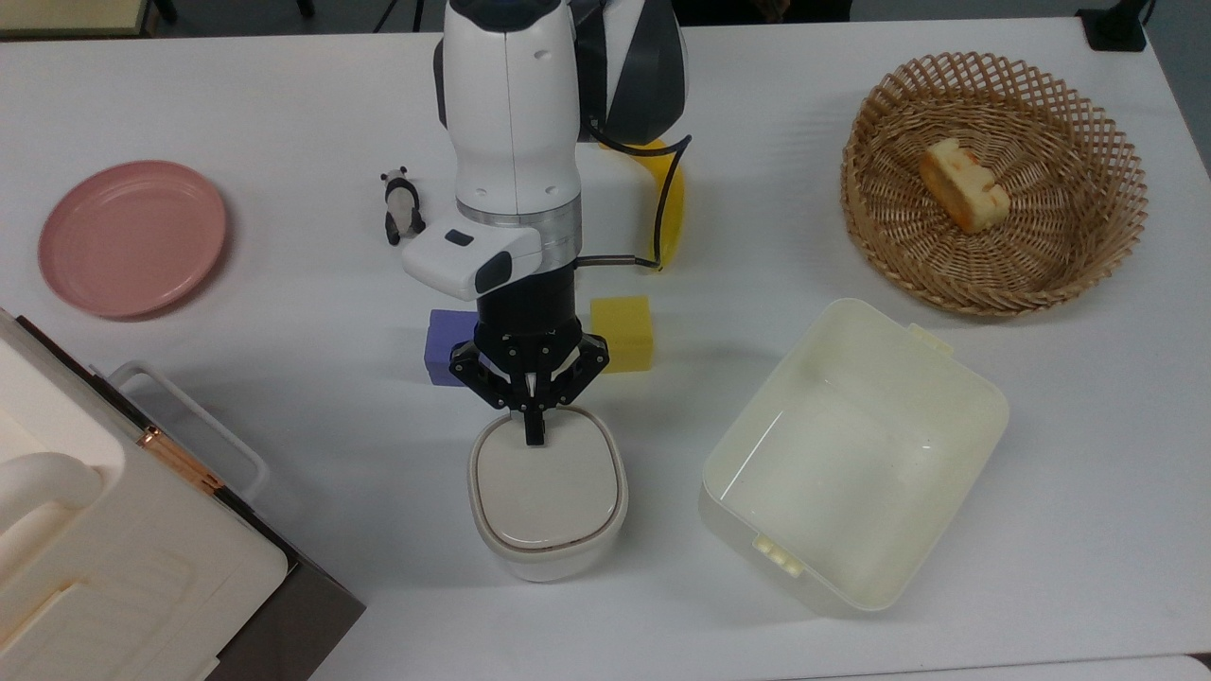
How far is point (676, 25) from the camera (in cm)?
60.5
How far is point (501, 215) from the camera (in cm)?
55.2
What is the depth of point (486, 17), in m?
0.494
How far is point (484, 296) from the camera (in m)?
0.606
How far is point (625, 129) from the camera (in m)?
0.621
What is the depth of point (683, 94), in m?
0.615
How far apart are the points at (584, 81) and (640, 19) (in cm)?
6.0
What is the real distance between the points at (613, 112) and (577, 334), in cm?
16.7
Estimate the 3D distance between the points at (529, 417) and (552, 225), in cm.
18.9
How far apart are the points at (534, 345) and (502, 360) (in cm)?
2.8
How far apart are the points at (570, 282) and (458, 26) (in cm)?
19.4
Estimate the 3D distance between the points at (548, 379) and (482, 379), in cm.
5.1
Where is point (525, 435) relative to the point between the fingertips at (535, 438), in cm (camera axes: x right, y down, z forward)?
-0.7, -0.4, -1.2
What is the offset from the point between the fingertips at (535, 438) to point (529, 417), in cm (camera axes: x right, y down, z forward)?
-0.2, -2.0, -2.7
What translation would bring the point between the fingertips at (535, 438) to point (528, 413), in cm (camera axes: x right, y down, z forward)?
-0.3, -2.3, -2.9
